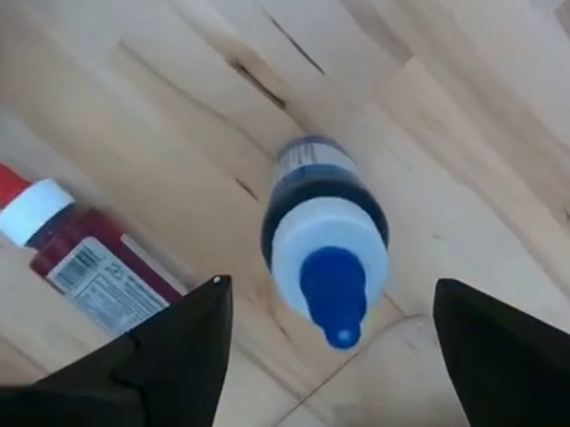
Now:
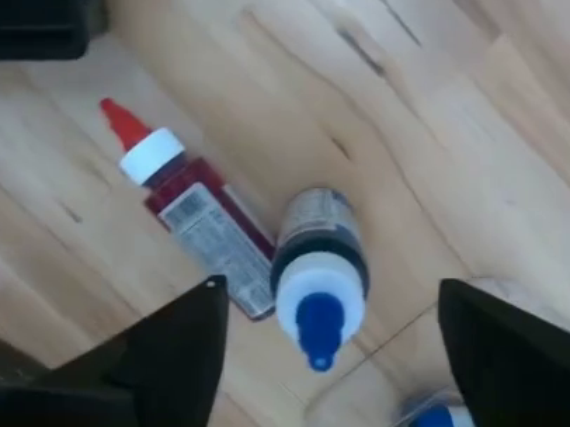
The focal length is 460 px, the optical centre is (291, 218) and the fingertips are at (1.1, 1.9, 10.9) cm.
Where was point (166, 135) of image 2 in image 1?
[50, 187]
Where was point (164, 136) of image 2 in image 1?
[48, 188]
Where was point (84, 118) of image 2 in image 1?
out of view
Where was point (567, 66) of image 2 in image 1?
[488, 89]
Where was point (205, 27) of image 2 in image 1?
[80, 65]
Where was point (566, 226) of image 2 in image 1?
[500, 258]
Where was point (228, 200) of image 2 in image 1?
[127, 252]
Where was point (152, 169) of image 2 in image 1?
[34, 226]
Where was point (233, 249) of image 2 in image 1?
[137, 305]
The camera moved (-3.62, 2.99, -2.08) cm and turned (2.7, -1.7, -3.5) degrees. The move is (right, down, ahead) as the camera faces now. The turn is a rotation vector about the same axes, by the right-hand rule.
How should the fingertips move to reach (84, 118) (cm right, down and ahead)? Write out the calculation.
In image 1: out of view, so can't triangulate
Estimated depth ≈ 22.4 cm
Right of the camera = (x - centre x) · depth / focal length = (84 - 291) · 22.4 / 460 = -10.1 cm
Down from the camera = (y - centre y) · depth / focal length = (118 - 218) · 22.4 / 460 = -4.9 cm
From the fingertips = (right, down, depth) - fingertips = (-10.1, -4.9, 22.4) - (1.1, 1.9, 10.9) = (-11.2, -6.8, 11.5) cm
Between the fingers? no
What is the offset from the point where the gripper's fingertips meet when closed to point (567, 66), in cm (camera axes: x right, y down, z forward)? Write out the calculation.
In image 1: (488, 89)
Lens distortion: small
With the camera's turn undone = (488, 89) rotated by (-2.7, 1.7, 3.5) degrees = (509, 123)
Shift in x = 509 - 567 = -58 px
Pixels from centre = 509 - 291 = 218 px
Depth = (focal length · move right - pixels from centre · move ahead) / shift = (460 · (-3.62) - 218 · (-2.08)) / (-58) = (-1665.2 - (-453.44)) / (-58) = -1211.76 / (-58) = 20.9 cm
Right of the camera ≈ 12.7 cm
Down from the camera ≈ -7.0 cm
From the fingertips = (right, down, depth) - fingertips = (12.7, -7.0, 20.9) - (1.1, 1.9, 10.9) = (11.6, -8.9, 10.0) cm
Between the fingers? no
